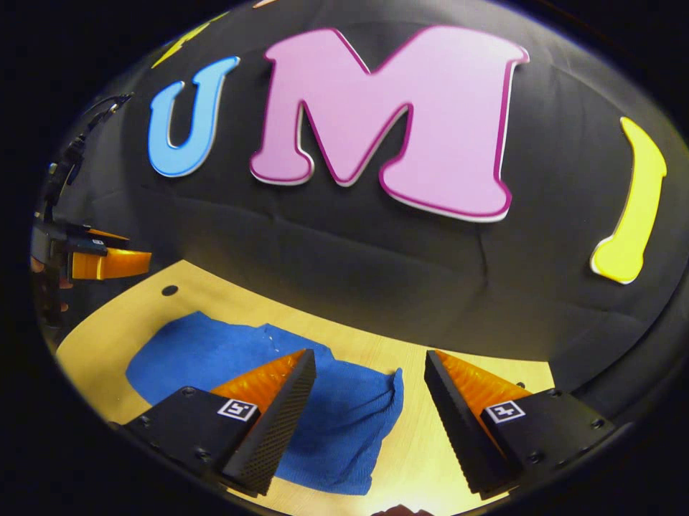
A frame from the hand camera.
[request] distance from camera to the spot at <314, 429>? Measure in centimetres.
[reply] approx. 23.2 centimetres
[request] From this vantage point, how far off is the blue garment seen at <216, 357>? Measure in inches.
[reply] approx. 13.2 inches
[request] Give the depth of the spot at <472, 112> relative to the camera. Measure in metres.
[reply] approx. 0.162 metres
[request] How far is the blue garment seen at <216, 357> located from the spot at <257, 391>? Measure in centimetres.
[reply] approx. 34.4 centimetres
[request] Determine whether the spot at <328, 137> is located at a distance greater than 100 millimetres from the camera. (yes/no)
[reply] yes
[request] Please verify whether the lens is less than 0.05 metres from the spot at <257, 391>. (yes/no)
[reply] no
